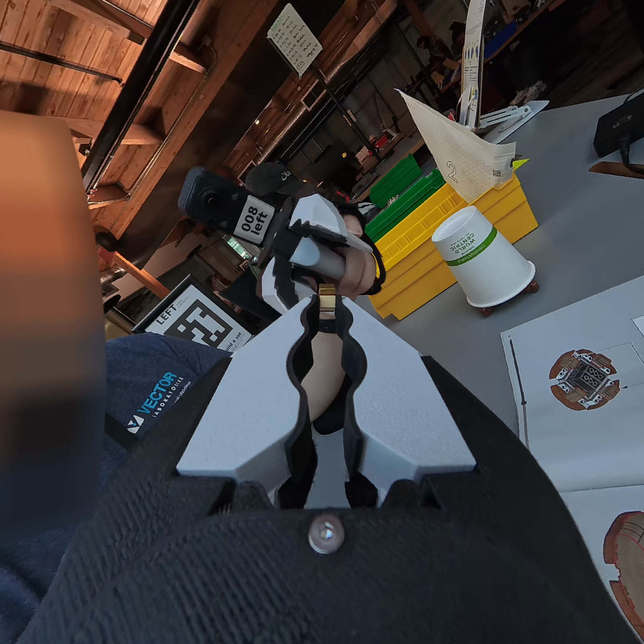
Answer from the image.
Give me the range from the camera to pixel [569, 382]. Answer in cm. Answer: 26.2
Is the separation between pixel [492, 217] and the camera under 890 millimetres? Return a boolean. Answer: true
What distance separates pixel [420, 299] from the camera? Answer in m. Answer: 0.545
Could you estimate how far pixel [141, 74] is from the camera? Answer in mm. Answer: 3241
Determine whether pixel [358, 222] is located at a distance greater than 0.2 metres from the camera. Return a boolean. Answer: true
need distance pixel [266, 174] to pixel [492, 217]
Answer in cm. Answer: 122.0
